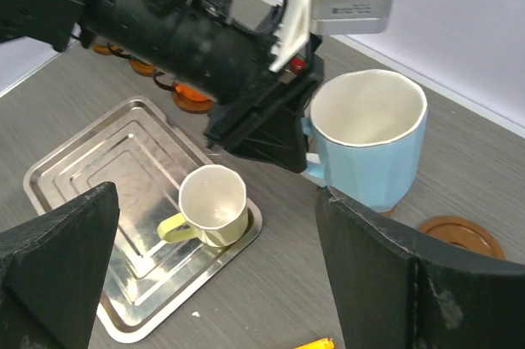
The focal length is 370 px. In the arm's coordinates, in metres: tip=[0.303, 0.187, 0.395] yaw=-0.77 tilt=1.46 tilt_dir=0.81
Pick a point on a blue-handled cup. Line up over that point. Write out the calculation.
Blue-handled cup: pixel (364, 125)
Where the gripper would land: (253, 329)
Offset right in the image ≈ 0.112 m
Offset up in the image ≈ 0.125 m
Image right, in the arm's axes = (cos(yaw), sin(yaw)) = (cos(-0.77), sin(-0.77)) = (0.718, -0.696)
Image up, in the arm's axes = (-sin(yaw), cos(yaw)) = (0.696, 0.718)
Move = offset right × image right + offset up × image up = 0.112 × (0.718, -0.696) + 0.125 × (0.696, 0.718) = (0.167, 0.012) m
New position = tip + move = (0.303, 0.187) + (0.167, 0.012) = (0.470, 0.199) m
Length of the move = √(0.167² + 0.012²) = 0.167 m
Already lined up (within 0.02 m)? 0.167 ≥ 0.02, so no
